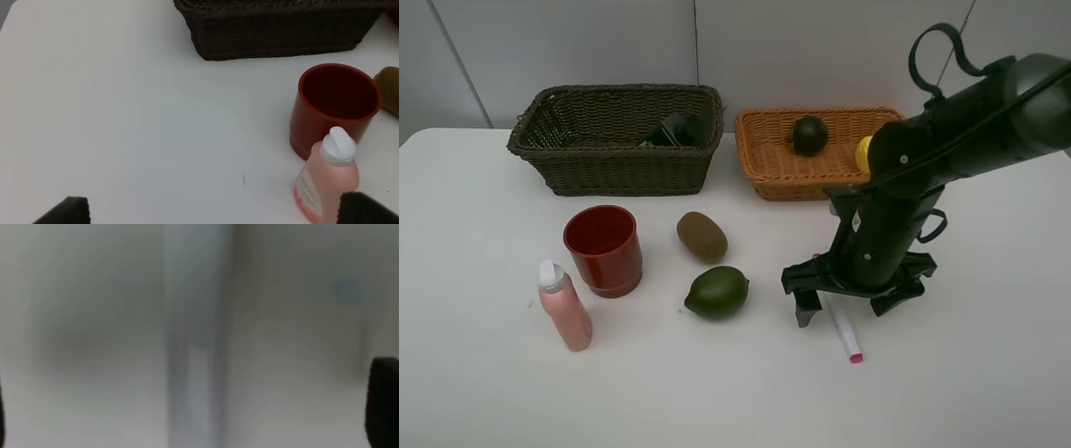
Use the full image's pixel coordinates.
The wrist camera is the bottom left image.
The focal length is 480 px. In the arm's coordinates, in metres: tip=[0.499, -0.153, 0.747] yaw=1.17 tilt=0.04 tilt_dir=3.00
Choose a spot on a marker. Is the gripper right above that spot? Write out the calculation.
Marker: at (199, 270)
Spot straight below the gripper: (187, 376)
Error right in the picture ≈ 0.003 m
Error up in the picture ≈ 0.029 m
Picture right, in the arm's axes = (cos(yaw), sin(yaw)) = (cos(1.17), sin(1.17)) = (0.390, 0.921)
Picture up, in the arm's axes = (-sin(yaw), cos(yaw)) = (-0.921, 0.390)
Move = error right · picture right + error up · picture up = 0.003 · (0.390, 0.921) + 0.029 · (-0.921, 0.390) = (-0.026, 0.014) m
Target = tip + move = (0.499, -0.153) + (-0.026, 0.014) = (0.473, -0.139) m
Distance to move = √((-0.026)² + 0.014²) = 0.030 m
Lined up (within 0.02 m)? 0.030 ≥ 0.02, so no
